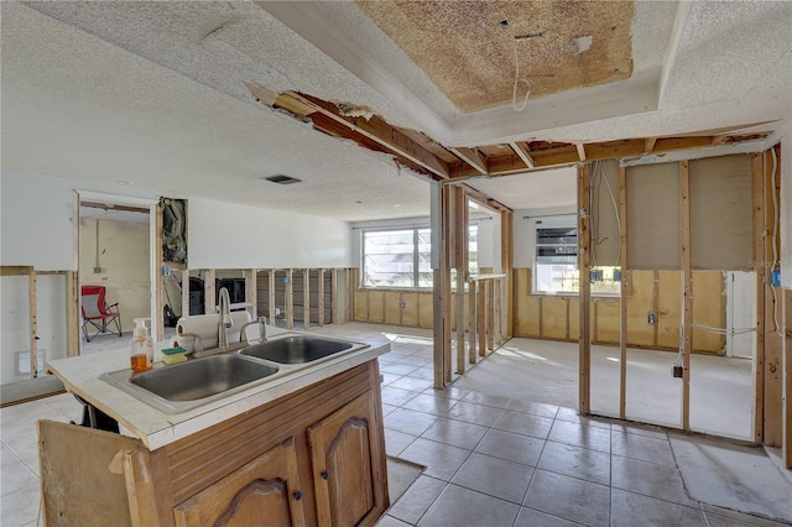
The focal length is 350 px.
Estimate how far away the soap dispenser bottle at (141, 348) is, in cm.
158.8
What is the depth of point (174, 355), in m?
1.680
